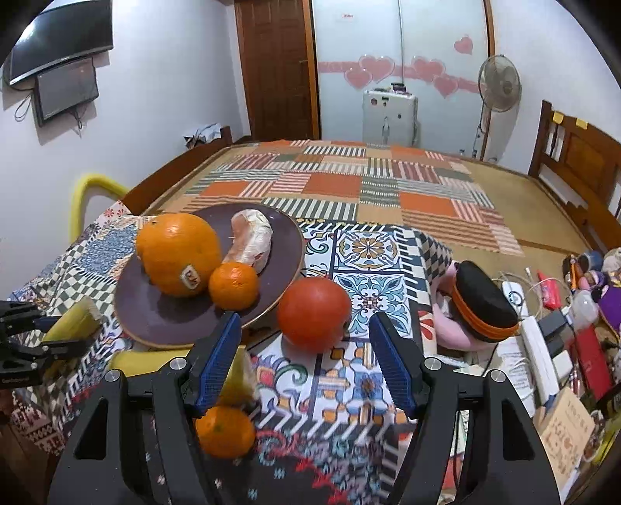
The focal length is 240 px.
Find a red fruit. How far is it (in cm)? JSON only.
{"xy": [313, 314], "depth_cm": 13.6}
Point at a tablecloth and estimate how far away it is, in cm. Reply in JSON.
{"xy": [330, 458], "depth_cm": 10.1}
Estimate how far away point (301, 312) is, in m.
0.14
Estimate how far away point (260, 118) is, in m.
2.43
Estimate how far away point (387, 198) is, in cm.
67.0
